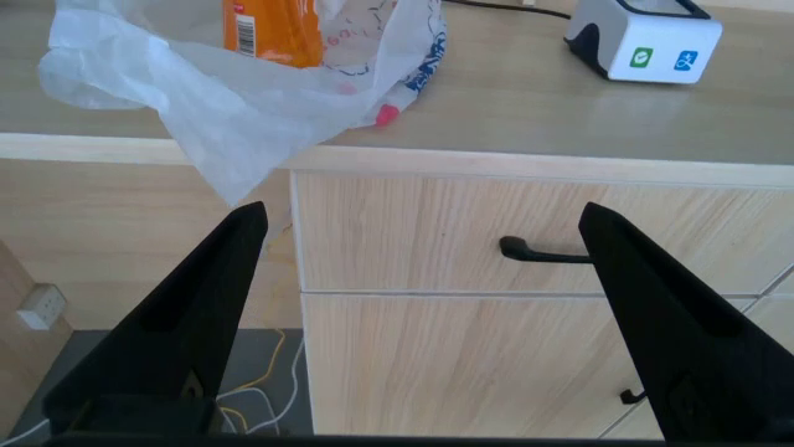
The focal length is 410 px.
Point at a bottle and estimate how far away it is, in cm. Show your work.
Location: (271, 26)
Endpoints: (225, 34), (320, 34)
Size in the image = 320 − 225 = 95 px
Physical size ≈ 6.3 cm
Distance = focal length × physical size ÷ size in the image = 410 × 6.3 ÷ 95 = 27.2 cm
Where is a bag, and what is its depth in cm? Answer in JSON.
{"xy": [249, 109], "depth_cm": 19.2}
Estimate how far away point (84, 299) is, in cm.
103.8
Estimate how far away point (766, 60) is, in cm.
48.7
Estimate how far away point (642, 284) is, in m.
0.102
